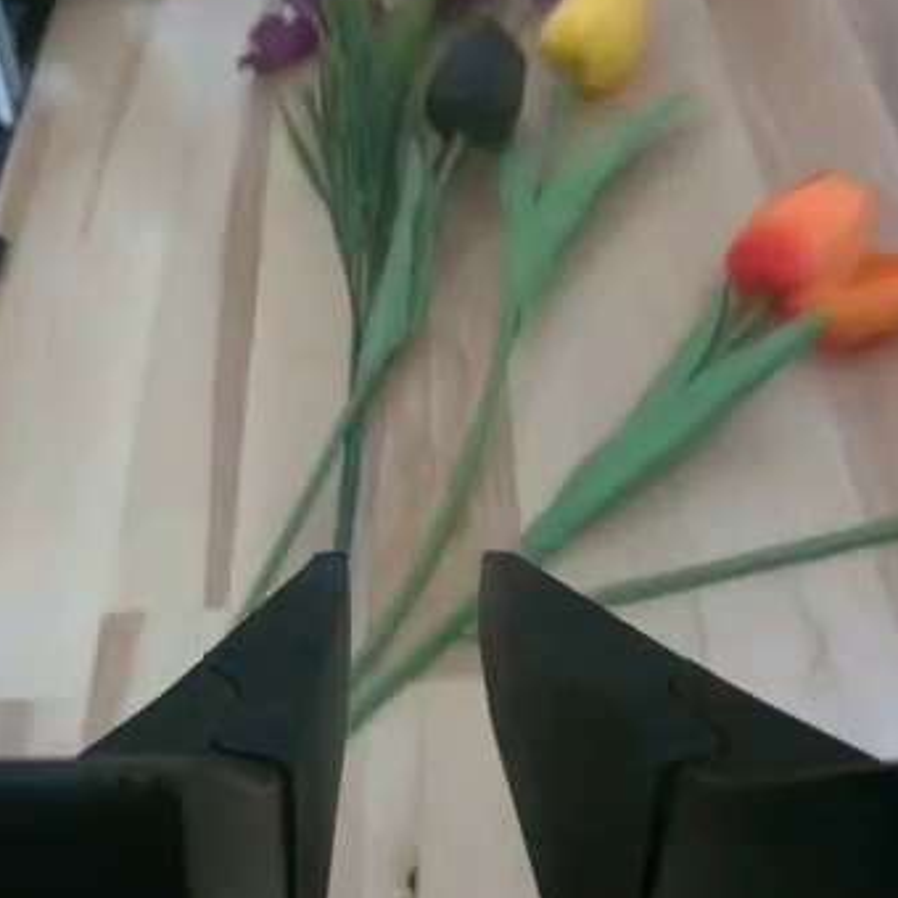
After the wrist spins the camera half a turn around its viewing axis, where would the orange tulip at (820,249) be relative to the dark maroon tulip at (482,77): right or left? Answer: Left
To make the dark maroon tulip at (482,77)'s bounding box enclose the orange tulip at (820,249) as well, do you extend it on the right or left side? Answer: Right
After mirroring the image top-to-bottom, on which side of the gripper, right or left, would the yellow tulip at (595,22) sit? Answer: Right
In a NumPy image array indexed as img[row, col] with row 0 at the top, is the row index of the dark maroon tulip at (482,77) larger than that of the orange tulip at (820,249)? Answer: No
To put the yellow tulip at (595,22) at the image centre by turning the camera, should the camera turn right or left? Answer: Right
